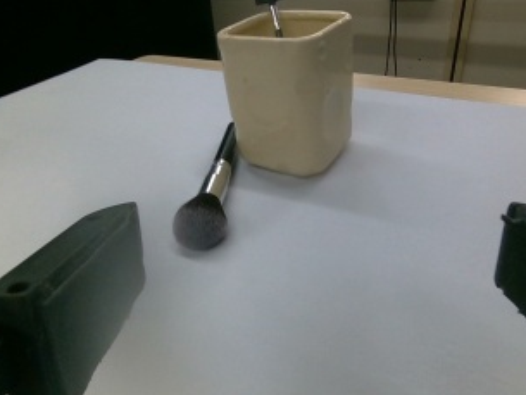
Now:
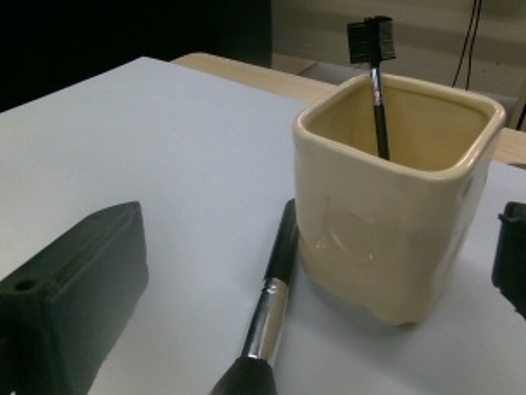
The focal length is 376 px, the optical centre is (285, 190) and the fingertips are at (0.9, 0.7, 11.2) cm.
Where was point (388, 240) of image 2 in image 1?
[286, 97]
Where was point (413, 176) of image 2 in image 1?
[286, 41]
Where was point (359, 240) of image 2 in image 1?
[271, 110]
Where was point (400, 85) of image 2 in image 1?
[290, 16]
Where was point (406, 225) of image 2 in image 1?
[292, 80]
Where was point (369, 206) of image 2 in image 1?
[269, 73]
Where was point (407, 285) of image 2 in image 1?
[306, 133]
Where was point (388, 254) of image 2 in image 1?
[290, 112]
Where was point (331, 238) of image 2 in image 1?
[254, 116]
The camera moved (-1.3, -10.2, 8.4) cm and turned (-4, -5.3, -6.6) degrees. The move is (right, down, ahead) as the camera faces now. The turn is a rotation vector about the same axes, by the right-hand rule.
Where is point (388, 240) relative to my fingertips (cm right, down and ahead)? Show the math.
In image 1: (286, 97)
Lens distortion: small
Corrected for the turn = (286, 97) rotated by (4, 5.3, 6.6) degrees = (334, 71)
Disparity in y = 71 - 240 = -169 px
Pixels from centre = 71 - 190 = -119 px
Depth = (focal length · move down - pixels from centre · move ahead) / disparity = (376 · (-10.2) - (-119) · 8.4) / (-169) = (-3835.2 - (-999.6)) / (-169) = -2835.6 / (-169) = 16.8 cm
Right of the camera = (x - centre x) · depth / focal length = (388 - 285) · 16.8 / 376 = 4.6 cm
Down from the camera = (y - centre y) · depth / focal length = (240 - 190) · 16.8 / 376 = 2.2 cm
Offset = (right, down, depth) - fingertips = (4.6, 2.2, 16.8) - (0.9, 0.7, 11.2) = (3.7, 1.5, 5.6) cm
Would the fingertips close on that exact spot? no
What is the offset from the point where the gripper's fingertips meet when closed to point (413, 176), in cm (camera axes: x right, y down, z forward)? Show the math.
In image 1: (286, 41)
Lens distortion: small
Corrected for the turn = (286, 41) rotated by (4, 5.3, 6.6) degrees = (341, 12)
Disparity in y = 12 - 176 = -164 px
Pixels from centre = 12 - 190 = -178 px
Depth = (focal length · move down - pixels from centre · move ahead) / disparity = (376 · (-10.2) - (-178) · 8.4) / (-164) = (-3835.2 - (-1495.2)) / (-164) = -2340 / (-164) = 14.3 cm
Right of the camera = (x - centre x) · depth / focal length = (413 - 285) · 14.3 / 376 = 4.9 cm
Down from the camera = (y - centre y) · depth / focal length = (176 - 190) · 14.3 / 376 = -0.5 cm
Offset = (right, down, depth) - fingertips = (4.9, -0.5, 14.3) - (0.9, 0.7, 11.2) = (4.0, -1.2, 3.1) cm
Would the fingertips close on that exact spot? no
